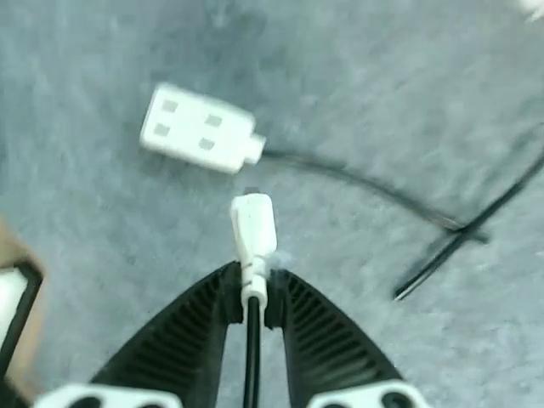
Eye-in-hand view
Q1. camera to point (427, 348) distance pls
Give it in m.
A1. 0.208 meters.

Q2. Give me the range from the camera to point (413, 334). Give it in m.
A2. 0.208 meters.

Q3. What's the z-distance of point (362, 314) from the camera (m)?
A3. 0.205 meters.

Q4. Given 0.2 meters, is point (300, 384) nearer the camera than that?
A4. Yes.

Q5. Is point (240, 241) nearer the camera than point (431, 269) is?
A5. Yes.

Q6. What is the distance between the camera and point (499, 88) (m)?
A6. 0.206 meters.

